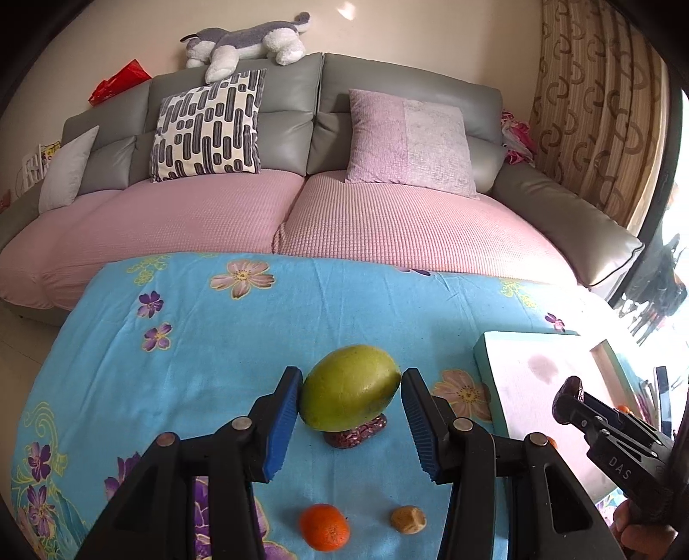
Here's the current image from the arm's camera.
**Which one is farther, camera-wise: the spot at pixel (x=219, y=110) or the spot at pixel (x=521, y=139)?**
The spot at pixel (x=521, y=139).

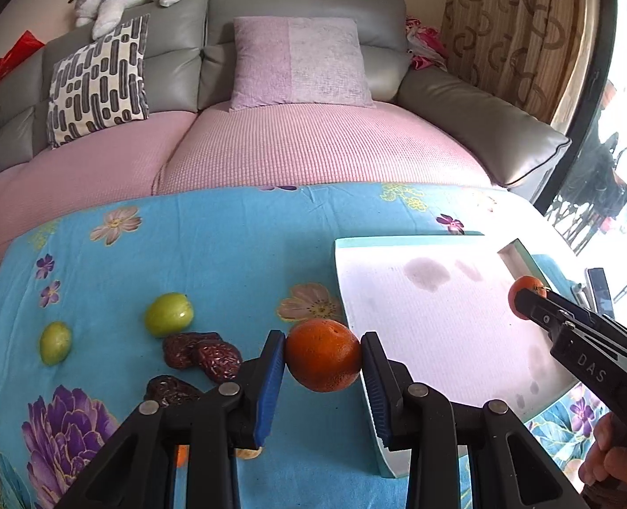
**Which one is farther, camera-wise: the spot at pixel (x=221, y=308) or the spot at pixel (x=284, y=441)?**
The spot at pixel (x=221, y=308).

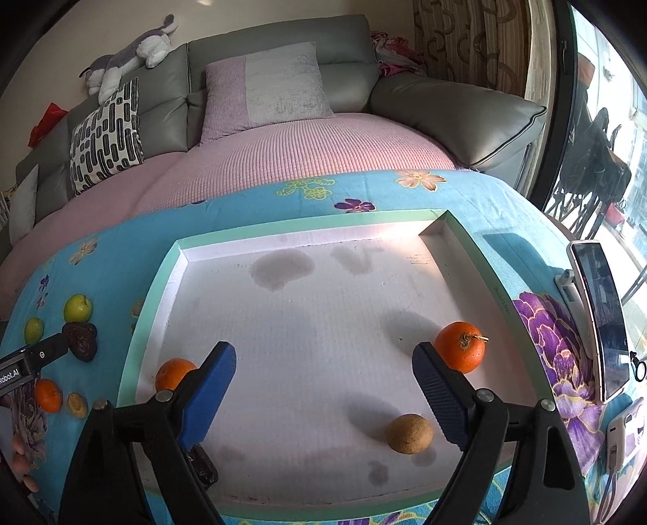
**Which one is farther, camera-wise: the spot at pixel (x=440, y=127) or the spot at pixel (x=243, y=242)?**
The spot at pixel (x=440, y=127).

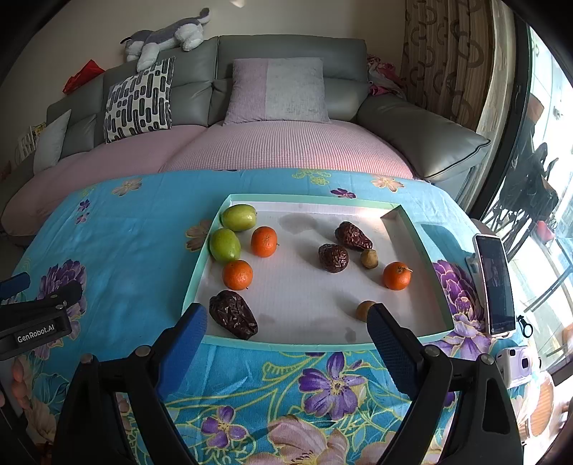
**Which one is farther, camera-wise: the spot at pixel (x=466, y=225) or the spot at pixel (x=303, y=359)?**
The spot at pixel (x=466, y=225).

